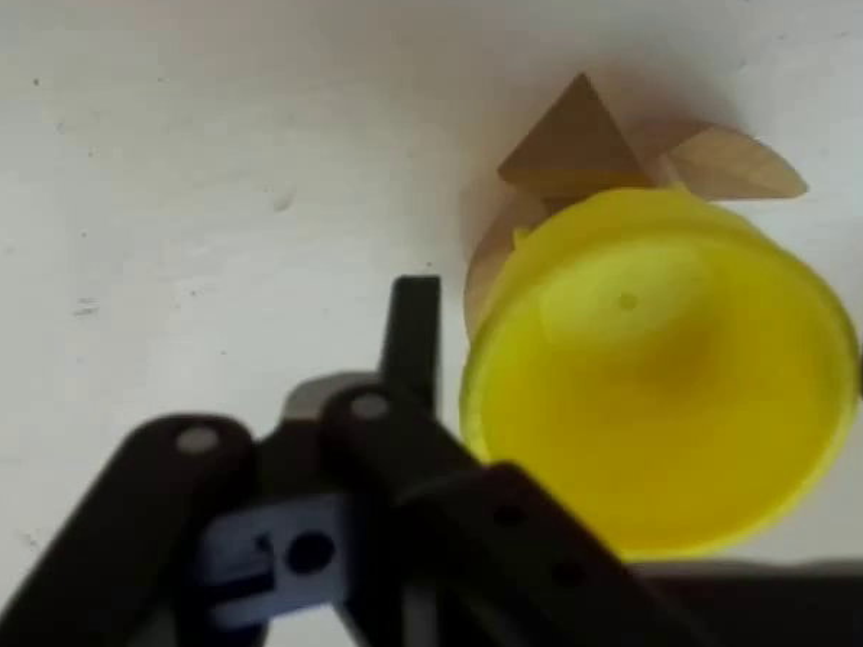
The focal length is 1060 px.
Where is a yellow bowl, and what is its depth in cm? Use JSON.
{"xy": [662, 458], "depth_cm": 17.5}
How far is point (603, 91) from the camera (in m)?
0.222
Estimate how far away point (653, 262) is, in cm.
18.1
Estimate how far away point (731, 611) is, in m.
0.090
